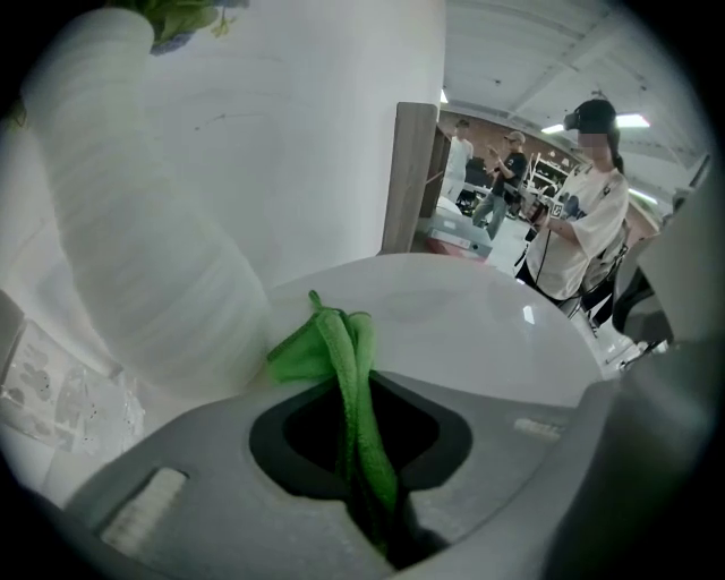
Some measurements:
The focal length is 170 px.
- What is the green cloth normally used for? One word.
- Cleaning
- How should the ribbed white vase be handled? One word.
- Carefully
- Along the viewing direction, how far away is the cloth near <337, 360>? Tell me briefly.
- 96 millimeters, roughly.
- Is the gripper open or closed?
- Closed on something green
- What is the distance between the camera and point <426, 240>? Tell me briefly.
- The camera is 841 millimeters from point <426, 240>.
